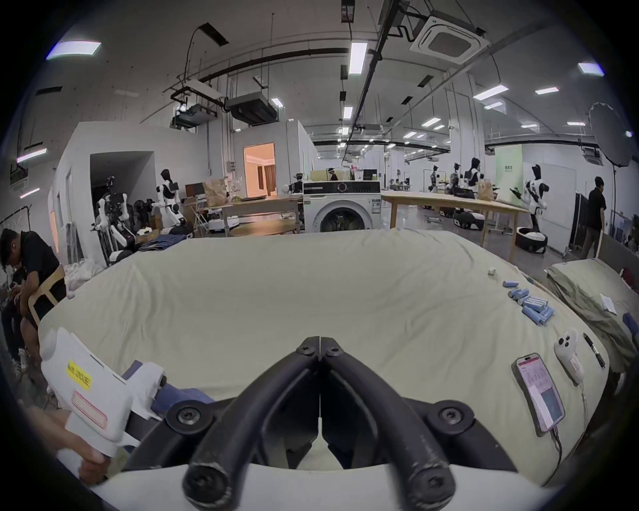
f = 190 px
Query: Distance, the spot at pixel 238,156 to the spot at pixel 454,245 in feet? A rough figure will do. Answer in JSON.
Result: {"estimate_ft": 22}
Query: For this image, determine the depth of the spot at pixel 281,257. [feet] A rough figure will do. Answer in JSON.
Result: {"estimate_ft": 2}
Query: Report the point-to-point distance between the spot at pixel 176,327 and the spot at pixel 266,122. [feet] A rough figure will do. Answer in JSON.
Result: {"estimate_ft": 22}
